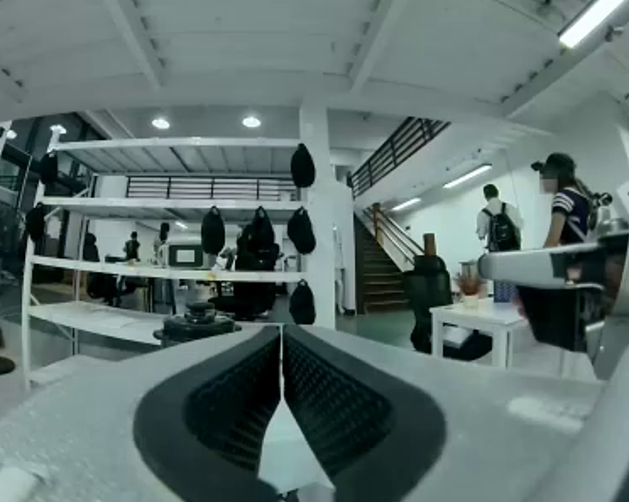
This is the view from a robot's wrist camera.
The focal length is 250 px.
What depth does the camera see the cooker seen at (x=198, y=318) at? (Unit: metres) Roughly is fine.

0.80 m

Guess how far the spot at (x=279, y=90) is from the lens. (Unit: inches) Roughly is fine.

83 in

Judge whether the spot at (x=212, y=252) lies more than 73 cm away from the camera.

yes

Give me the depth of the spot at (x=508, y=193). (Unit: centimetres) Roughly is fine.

379 cm

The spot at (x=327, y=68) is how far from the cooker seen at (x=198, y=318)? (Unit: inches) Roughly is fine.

94 in

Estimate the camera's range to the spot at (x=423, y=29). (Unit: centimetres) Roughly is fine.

156 cm

